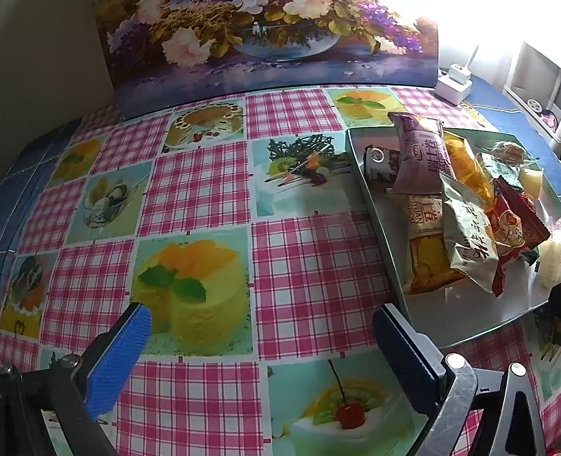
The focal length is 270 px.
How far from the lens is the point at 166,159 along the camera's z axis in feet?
1.013

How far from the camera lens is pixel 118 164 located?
317mm

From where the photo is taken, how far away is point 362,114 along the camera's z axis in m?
0.334

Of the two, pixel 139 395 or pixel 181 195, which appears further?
pixel 181 195

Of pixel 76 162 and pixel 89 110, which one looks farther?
pixel 89 110

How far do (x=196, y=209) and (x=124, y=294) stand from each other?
112 millimetres

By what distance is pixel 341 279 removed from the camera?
0.207 meters

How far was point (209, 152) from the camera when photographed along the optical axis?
0.308 meters

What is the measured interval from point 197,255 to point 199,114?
0.247m

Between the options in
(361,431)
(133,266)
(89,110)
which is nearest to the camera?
(361,431)

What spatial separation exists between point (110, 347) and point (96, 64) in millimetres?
604

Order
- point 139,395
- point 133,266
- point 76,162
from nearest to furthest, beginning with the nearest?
1. point 139,395
2. point 133,266
3. point 76,162

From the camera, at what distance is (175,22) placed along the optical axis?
0.974ft

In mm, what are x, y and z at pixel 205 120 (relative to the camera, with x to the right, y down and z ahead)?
(-107, -157, 352)

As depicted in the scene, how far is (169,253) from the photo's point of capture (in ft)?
0.758

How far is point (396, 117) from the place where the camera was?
234 mm

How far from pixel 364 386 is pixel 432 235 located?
4.77 inches

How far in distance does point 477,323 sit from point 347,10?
44.7cm

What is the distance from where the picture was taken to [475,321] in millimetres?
170

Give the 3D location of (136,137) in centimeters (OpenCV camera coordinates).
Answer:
(-22.2, -14.3, 35.2)

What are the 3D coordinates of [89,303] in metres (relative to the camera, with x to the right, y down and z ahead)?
(-0.188, 0.076, 0.204)

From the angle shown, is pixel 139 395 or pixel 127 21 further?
pixel 127 21

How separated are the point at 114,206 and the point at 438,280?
34.0 cm
